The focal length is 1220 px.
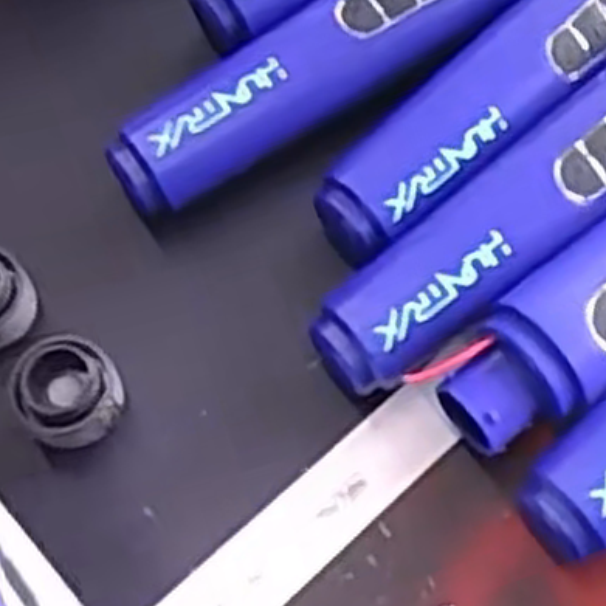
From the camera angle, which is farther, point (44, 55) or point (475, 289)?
point (44, 55)

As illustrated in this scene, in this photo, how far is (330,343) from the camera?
361mm

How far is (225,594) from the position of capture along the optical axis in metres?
0.357

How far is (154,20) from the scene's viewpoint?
1.479 ft

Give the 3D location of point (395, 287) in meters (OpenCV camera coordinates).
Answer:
(0.027, -0.005, 0.356)

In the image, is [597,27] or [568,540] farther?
[597,27]

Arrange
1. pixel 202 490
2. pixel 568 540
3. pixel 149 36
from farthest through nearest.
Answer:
1. pixel 149 36
2. pixel 202 490
3. pixel 568 540

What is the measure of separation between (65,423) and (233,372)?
2.14 inches

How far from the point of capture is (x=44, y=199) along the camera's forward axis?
0.462 meters

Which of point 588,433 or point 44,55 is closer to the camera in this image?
point 588,433

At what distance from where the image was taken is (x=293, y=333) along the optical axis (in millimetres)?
386

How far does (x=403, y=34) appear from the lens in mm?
391

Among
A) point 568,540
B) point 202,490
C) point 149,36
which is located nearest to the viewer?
point 568,540

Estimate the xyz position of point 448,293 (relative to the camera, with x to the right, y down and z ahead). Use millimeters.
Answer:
(42, -3, 353)

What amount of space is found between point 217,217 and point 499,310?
10.3 cm

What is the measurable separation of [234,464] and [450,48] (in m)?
0.149

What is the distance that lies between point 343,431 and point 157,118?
0.365 ft

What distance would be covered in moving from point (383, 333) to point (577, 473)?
66 millimetres

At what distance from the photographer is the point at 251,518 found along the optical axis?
0.364 metres

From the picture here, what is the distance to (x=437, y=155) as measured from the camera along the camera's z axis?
370 mm

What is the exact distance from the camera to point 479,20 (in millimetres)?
394

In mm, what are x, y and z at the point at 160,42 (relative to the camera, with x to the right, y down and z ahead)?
(-53, -97, 454)
